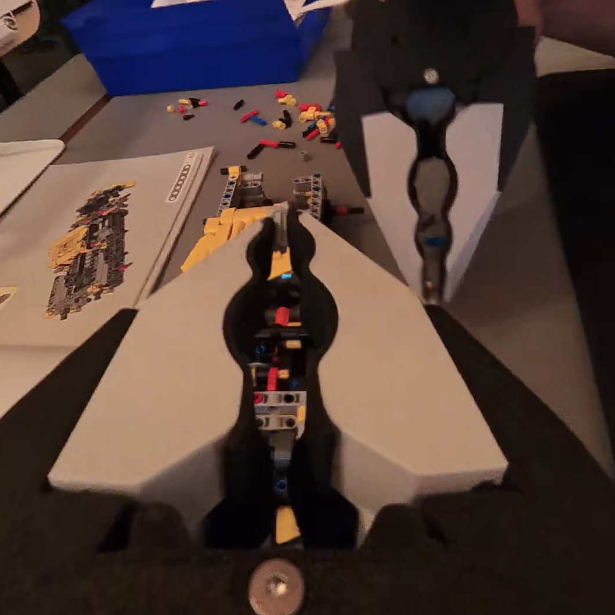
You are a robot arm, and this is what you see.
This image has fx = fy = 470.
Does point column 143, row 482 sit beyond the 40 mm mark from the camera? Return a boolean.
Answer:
True
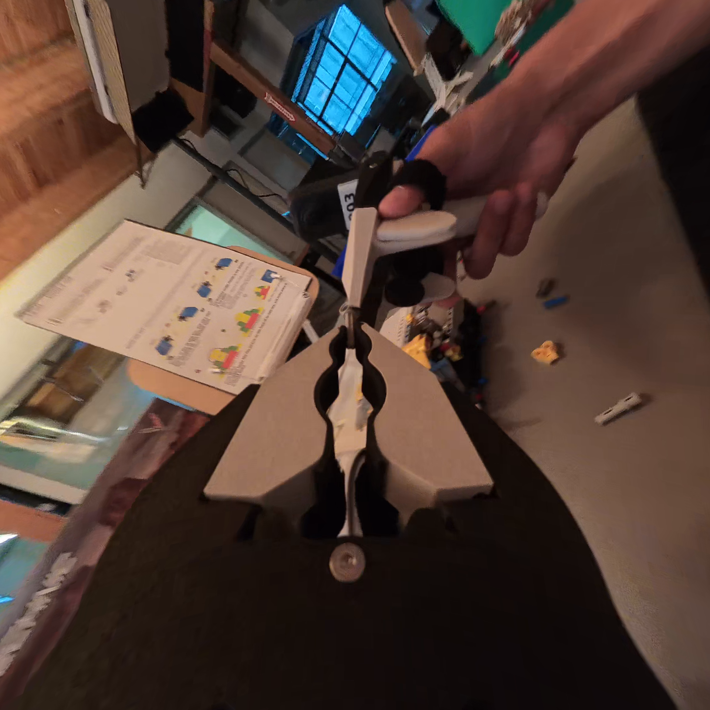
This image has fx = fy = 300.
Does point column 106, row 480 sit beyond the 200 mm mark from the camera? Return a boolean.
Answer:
True
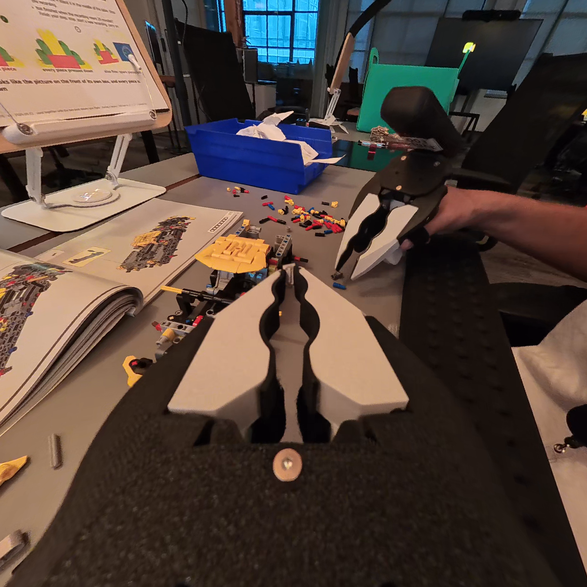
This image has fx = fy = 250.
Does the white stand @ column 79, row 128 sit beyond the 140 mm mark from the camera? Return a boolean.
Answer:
True
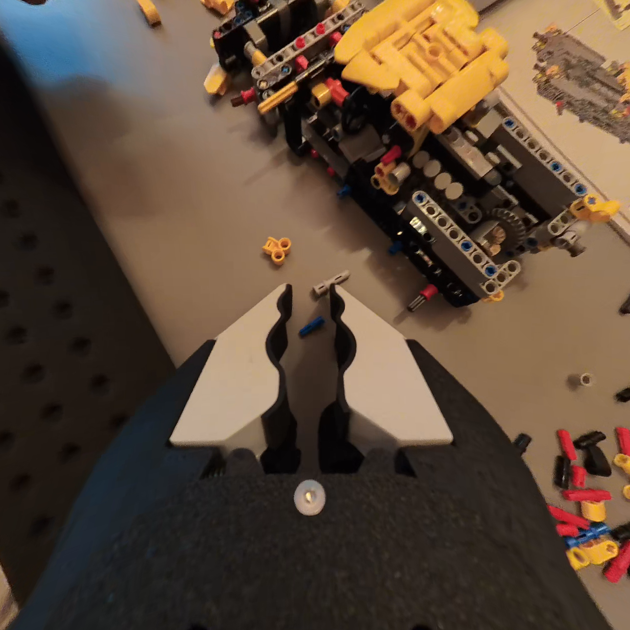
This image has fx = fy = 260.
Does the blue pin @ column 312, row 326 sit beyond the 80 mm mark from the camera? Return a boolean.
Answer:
True
